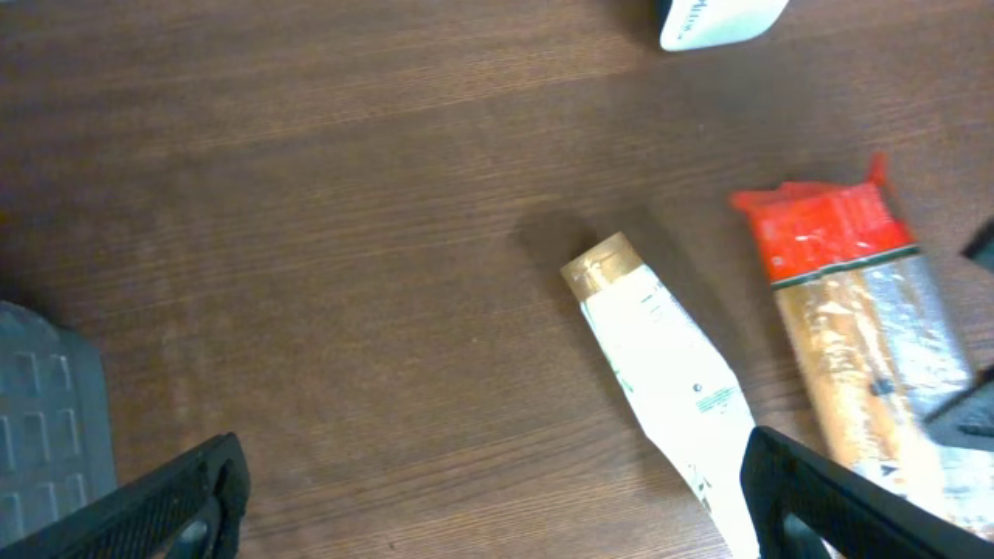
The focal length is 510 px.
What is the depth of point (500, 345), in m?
0.346
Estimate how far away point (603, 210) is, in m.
0.365
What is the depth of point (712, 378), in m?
0.308
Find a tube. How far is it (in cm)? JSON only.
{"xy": [674, 374], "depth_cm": 30.6}
